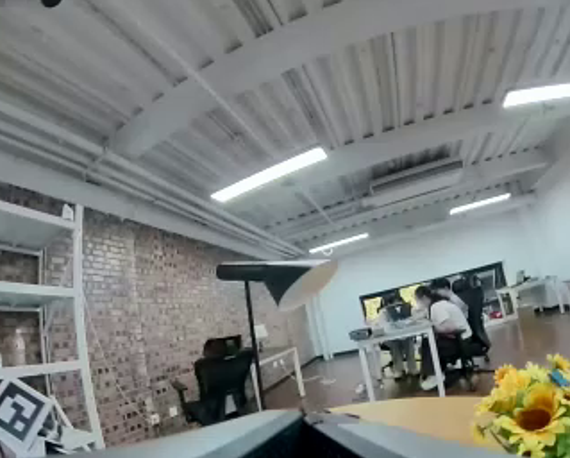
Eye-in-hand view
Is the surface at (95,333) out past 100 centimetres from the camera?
yes
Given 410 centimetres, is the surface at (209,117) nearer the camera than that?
yes
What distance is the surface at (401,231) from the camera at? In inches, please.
about 176.4 inches
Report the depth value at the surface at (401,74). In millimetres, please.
about 2114 millimetres
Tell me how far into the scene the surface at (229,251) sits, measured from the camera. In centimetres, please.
about 397.7 centimetres
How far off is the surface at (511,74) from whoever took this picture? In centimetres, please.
about 197.9 centimetres
